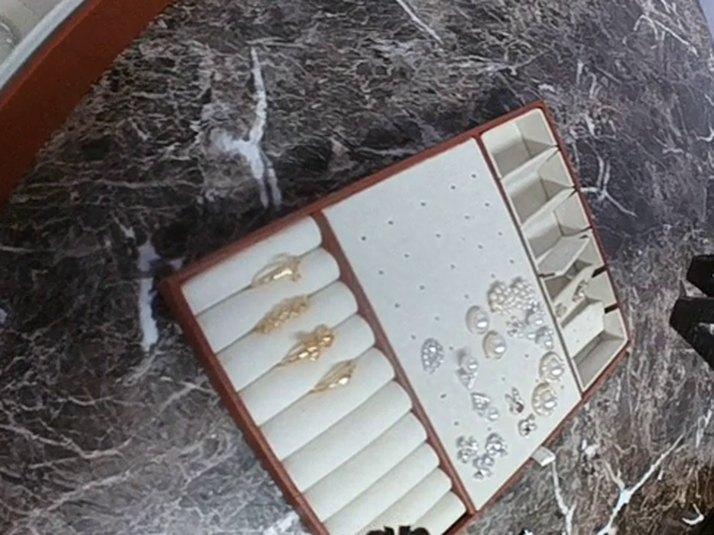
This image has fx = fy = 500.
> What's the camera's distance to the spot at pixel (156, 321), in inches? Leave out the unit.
6.8
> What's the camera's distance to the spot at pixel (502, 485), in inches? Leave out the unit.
8.3
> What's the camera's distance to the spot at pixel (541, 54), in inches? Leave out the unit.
11.5
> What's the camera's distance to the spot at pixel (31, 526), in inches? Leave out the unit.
5.5
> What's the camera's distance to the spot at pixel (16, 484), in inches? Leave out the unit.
5.5
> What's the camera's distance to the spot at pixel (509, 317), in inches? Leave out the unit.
8.8
